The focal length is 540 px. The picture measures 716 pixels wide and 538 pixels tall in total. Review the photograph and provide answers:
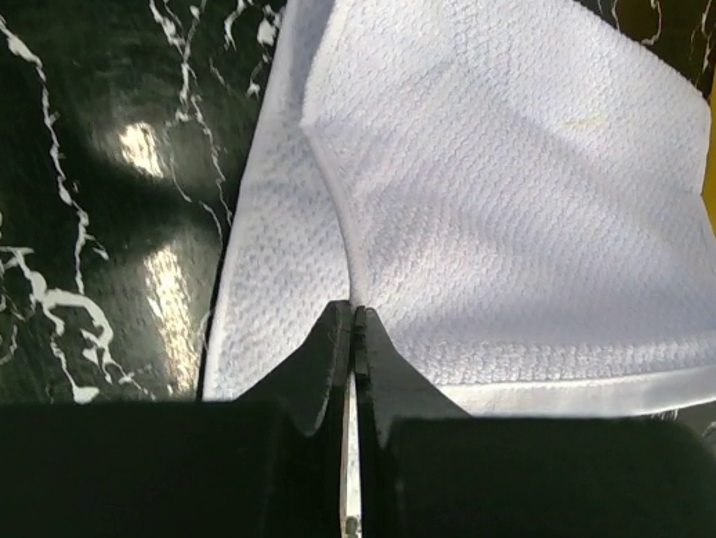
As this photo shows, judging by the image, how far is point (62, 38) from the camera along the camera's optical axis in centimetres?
15.9

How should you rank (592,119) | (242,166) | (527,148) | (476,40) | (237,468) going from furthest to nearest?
(592,119) → (527,148) → (476,40) → (242,166) → (237,468)

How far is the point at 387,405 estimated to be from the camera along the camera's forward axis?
0.08 m

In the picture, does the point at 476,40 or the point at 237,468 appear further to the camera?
the point at 476,40

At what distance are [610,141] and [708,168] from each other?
14.1cm

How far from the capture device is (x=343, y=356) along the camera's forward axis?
10.4 cm

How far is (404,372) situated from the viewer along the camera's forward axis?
3.72 inches

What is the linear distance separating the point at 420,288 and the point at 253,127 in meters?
0.09

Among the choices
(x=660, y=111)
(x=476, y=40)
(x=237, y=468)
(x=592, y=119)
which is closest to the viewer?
(x=237, y=468)

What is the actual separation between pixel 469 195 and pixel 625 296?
0.09 metres

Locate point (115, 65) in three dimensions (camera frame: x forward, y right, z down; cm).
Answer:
(16.9, -7.7, -6.5)

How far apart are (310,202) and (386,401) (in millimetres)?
138

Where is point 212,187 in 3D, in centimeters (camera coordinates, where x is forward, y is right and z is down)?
(19.7, -5.3, -3.0)

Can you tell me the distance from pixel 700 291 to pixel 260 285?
20.8 cm

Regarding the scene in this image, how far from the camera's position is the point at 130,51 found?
16.9 centimetres

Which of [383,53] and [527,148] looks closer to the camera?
[383,53]

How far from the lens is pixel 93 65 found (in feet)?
0.54

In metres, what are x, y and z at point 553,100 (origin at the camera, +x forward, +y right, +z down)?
(0.253, 0.094, -0.081)

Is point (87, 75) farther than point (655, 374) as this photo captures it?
No

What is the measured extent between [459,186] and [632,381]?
10.4cm

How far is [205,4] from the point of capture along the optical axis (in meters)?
0.18

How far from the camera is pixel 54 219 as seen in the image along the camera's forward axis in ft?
0.57

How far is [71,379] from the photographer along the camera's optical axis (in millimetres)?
191
